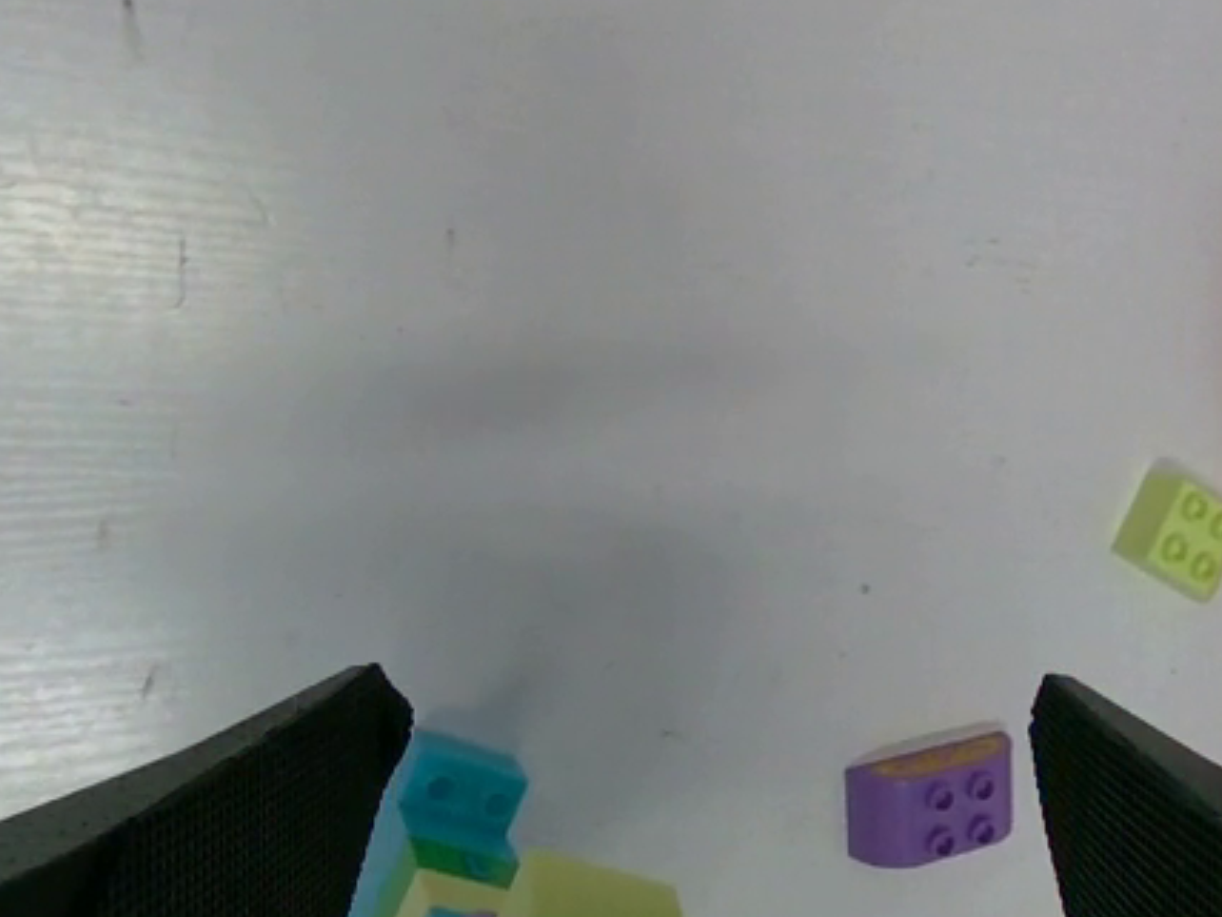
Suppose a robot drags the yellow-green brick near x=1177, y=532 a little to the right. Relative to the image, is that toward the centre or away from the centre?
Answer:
Away from the centre.
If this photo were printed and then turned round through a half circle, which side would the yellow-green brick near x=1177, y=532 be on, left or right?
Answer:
Left.
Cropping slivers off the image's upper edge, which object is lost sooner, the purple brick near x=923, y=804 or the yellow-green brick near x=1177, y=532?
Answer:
The yellow-green brick.
